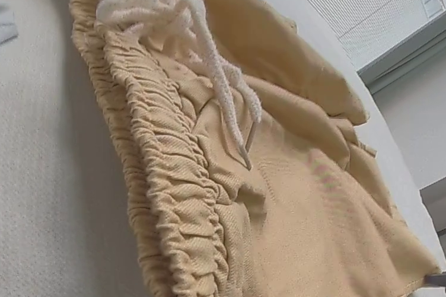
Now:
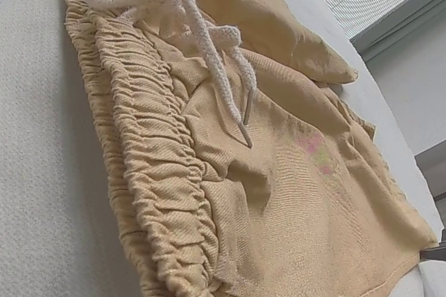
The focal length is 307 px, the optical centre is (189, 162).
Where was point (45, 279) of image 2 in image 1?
out of view
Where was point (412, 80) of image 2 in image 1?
[417, 113]
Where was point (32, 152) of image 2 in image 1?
[19, 250]
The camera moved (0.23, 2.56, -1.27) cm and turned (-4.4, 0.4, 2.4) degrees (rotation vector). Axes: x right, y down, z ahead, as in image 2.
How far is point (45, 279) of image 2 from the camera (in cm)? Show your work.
Match in image 1: out of view, so can't triangulate
Depth by eye ≈ 8.0 cm
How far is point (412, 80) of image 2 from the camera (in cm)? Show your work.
Match in image 1: (417, 113)
Lens distortion: too large to triangulate
Depth by eye ≈ 169.8 cm
